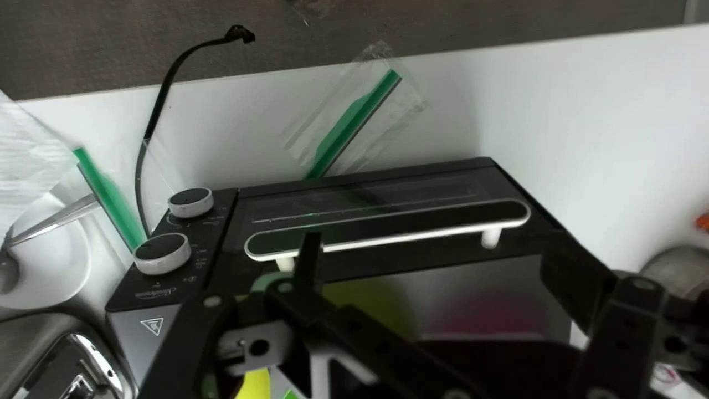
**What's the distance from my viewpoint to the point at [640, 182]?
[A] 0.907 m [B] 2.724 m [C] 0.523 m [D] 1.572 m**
[C]

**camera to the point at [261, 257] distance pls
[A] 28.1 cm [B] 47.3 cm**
[A]

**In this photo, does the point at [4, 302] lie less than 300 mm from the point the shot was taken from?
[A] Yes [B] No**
[B]

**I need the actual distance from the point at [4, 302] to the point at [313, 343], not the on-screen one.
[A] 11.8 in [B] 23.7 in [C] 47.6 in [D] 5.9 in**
[B]

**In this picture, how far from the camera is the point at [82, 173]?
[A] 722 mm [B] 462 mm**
[B]

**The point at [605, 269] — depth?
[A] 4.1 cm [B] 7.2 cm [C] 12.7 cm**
[C]

